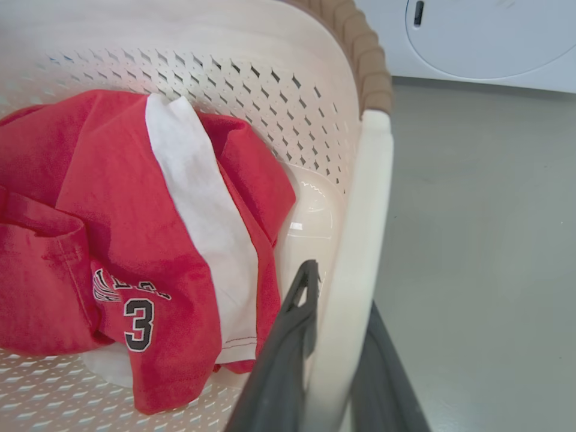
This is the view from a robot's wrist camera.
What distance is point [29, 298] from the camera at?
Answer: 18 cm
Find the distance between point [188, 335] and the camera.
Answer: 18 cm
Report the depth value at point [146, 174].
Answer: 17 cm
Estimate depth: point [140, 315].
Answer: 17 cm
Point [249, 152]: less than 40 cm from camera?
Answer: Yes
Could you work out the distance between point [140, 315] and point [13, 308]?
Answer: 8 cm
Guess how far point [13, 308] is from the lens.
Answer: 18 cm
